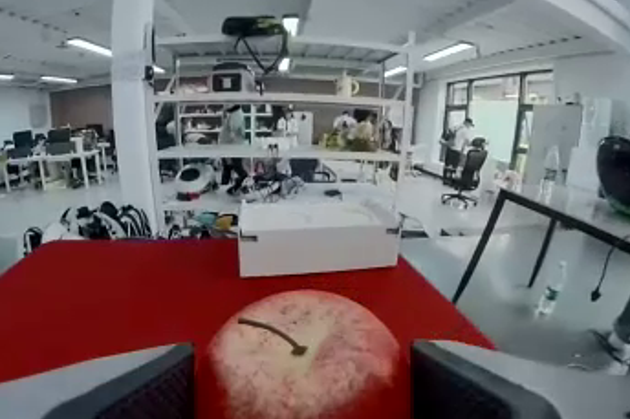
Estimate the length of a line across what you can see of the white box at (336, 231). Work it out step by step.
Physical span ≈ 23.9 cm
Edges: (239, 238), (398, 228)
Span in pixels = √((398 − 239)² + (238 − 228)²) = 159 px
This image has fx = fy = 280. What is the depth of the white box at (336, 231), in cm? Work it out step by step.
Depth = focal length × physical span ÷ span in pixels = 280 × 23.9 ÷ 159 = 42.1 cm
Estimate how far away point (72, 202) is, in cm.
376.2
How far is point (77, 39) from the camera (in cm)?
279.6
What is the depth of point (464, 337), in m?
0.279
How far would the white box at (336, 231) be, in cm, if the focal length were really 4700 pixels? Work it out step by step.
Depth = focal length × physical span ÷ span in pixels = 4700 × 23.9 ÷ 159 = 706.5 cm
